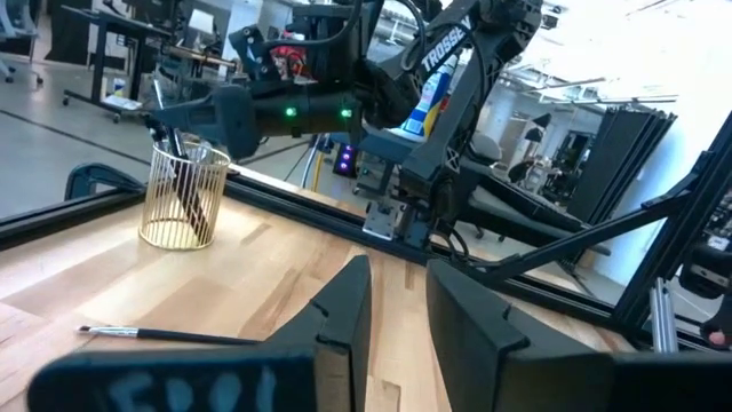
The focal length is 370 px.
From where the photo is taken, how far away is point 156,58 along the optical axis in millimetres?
3587

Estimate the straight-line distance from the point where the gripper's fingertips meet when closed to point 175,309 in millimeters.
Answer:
274

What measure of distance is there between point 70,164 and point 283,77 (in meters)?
2.655

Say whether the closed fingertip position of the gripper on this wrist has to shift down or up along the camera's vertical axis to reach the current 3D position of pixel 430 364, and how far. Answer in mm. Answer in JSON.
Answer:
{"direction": "down", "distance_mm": 129}

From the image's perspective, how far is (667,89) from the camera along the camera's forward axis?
335.5 centimetres

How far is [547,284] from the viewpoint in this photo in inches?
24.48

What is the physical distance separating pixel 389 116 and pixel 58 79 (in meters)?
4.686

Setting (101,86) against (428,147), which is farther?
(101,86)

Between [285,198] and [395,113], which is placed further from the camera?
[285,198]

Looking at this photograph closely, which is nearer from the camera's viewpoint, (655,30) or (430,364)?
(430,364)

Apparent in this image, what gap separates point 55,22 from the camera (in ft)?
11.286

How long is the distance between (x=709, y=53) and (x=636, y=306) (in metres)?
3.897

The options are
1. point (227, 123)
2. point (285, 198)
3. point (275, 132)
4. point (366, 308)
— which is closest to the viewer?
point (366, 308)

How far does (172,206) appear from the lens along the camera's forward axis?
0.391 m

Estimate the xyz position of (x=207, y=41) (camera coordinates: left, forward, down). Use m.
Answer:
(1.691, 3.843, -1.753)

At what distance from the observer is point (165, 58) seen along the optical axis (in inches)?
142.61

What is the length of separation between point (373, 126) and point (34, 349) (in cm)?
35.8

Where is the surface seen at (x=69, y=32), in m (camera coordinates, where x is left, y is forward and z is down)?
(2.886, 3.522, -1.700)

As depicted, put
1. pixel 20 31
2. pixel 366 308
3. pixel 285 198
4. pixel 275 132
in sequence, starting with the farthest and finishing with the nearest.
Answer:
pixel 20 31
pixel 285 198
pixel 275 132
pixel 366 308

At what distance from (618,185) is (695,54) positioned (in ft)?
4.211

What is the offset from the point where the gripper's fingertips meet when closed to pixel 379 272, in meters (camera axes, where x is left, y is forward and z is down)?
(-0.003, 0.391, 0.066)

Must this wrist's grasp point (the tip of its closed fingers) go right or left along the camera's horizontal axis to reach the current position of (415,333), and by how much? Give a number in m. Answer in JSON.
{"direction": "right", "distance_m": 0.039}

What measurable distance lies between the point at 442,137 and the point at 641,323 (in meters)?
0.414

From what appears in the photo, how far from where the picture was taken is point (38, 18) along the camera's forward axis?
11.013 feet

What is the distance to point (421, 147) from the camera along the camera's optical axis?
1.835ft

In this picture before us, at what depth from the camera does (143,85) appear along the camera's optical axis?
3626 millimetres

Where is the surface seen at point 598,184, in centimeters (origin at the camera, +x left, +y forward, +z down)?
(-220.1, 352.4, -23.6)
